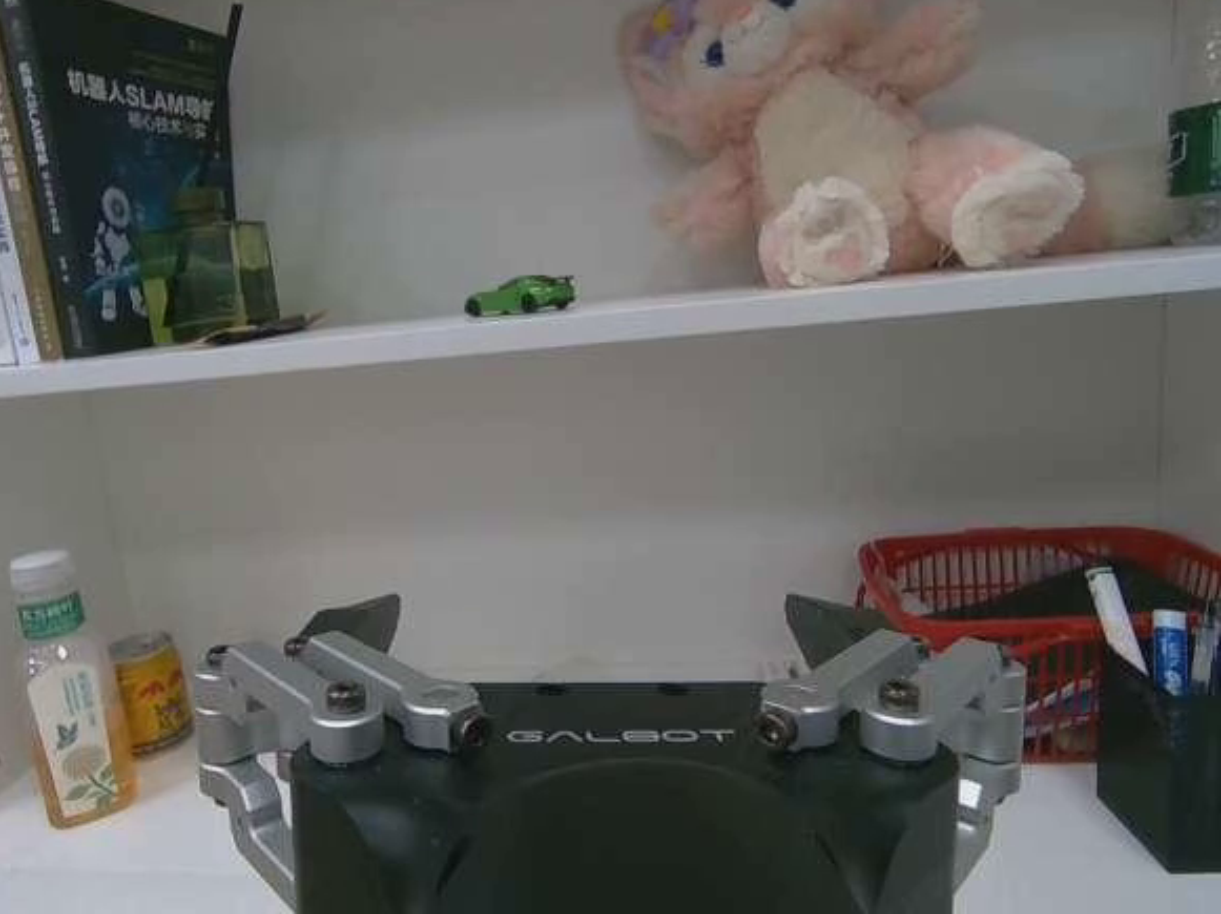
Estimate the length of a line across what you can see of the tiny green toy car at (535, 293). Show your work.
True size ≈ 7.8 cm
Edge pixels: (466, 302), (574, 289)
Size in pixels = √((574 − 466)² + (302 − 289)²) = 109 px
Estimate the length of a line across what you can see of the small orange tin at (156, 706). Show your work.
True size ≈ 9.7 cm
Edge pixels: (140, 636), (166, 746)
Size in pixels = √((166 − 140)² + (746 − 636)²) = 113 px
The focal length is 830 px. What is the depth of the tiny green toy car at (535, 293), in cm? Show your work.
Distance from the camera = focal length × true size / size in pixels = 830 × 7.8 / 109 = 59.4 cm
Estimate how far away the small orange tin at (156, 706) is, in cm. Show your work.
Distance from the camera = focal length × true size / size in pixels = 830 × 9.7 / 113 = 71.2 cm
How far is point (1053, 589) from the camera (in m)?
0.672
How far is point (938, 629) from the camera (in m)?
0.547
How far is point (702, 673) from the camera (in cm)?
74.1
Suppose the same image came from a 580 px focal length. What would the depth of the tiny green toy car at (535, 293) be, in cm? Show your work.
Distance from the camera = focal length × true size / size in pixels = 580 × 7.8 / 109 = 41.5 cm
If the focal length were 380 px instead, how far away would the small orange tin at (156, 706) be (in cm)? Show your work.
Distance from the camera = focal length × true size / size in pixels = 380 × 9.7 / 113 = 32.6 cm
